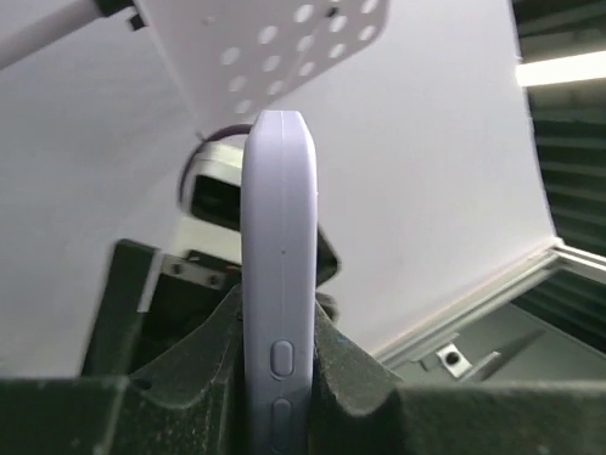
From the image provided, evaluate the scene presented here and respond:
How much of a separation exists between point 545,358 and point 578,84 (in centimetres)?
181.4

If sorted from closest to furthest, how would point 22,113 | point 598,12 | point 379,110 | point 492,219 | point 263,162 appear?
1. point 263,162
2. point 22,113
3. point 379,110
4. point 492,219
5. point 598,12

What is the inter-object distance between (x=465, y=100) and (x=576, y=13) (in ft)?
6.469

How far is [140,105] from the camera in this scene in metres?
0.661

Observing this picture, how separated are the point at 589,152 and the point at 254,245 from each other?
293.1 cm

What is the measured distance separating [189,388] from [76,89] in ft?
2.196

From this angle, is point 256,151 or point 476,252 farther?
point 476,252

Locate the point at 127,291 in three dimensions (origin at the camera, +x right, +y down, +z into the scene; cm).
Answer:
(-8.5, 3.1, 22.6)

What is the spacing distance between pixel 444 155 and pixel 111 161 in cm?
52.4

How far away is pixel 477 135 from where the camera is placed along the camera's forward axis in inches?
31.73

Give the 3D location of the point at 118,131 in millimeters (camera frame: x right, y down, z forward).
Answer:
(-260, -135, 662)

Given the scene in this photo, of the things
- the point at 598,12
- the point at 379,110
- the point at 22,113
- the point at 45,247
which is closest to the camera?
the point at 22,113

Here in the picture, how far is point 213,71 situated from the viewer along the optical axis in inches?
18.23

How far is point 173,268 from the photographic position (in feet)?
0.830

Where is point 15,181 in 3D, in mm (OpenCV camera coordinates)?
(-401, -64, 642)

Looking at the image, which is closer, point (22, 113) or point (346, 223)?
point (22, 113)

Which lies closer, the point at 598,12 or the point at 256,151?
the point at 256,151

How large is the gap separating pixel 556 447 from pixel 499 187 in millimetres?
885

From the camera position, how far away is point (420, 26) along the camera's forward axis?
71.5 cm

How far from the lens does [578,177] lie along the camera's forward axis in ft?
8.794

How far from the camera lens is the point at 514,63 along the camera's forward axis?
0.780 m

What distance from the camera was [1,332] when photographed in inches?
27.14

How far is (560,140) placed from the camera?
106.09 inches
